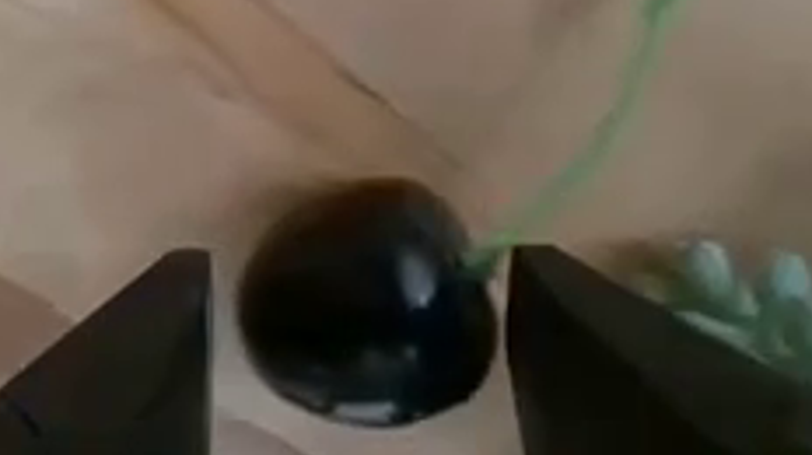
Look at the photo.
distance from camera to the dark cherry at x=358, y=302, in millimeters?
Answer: 112
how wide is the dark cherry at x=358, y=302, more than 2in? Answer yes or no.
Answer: No.
